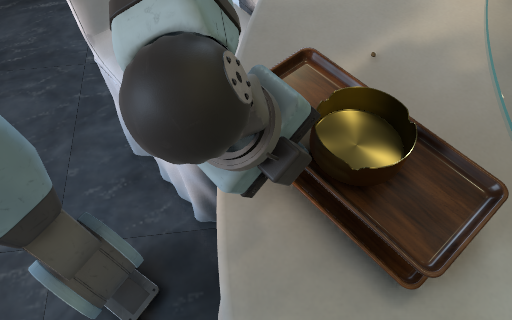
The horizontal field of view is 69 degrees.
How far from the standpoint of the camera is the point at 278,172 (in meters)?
0.28

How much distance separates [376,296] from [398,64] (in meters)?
0.33

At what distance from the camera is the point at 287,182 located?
0.30 metres

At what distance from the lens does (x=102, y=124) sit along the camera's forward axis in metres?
1.42

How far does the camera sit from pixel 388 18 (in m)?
0.58

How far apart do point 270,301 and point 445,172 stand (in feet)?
0.72

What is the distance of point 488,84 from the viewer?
509 mm

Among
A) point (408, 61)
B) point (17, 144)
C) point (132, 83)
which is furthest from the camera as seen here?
point (408, 61)

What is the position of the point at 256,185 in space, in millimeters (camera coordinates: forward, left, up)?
(319, 0, -22)

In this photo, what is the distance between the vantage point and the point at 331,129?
1.333 feet

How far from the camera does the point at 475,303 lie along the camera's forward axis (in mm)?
360

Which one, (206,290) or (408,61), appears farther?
(206,290)

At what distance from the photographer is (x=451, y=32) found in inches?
22.19

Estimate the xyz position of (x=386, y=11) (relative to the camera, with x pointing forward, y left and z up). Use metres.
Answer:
(0.589, -0.206, 0.234)

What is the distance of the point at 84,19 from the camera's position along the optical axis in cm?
90.7

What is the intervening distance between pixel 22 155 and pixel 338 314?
1.311 feet

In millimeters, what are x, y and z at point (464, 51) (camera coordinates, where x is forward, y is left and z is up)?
(542, -303, 158)

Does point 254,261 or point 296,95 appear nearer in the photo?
point 296,95

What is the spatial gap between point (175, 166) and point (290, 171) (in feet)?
2.58

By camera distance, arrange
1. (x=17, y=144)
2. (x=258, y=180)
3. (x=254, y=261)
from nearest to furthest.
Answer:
(x=258, y=180) < (x=254, y=261) < (x=17, y=144)

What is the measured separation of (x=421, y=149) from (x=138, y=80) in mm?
312

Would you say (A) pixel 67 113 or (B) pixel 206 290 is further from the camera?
(A) pixel 67 113

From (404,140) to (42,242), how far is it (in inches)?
19.08
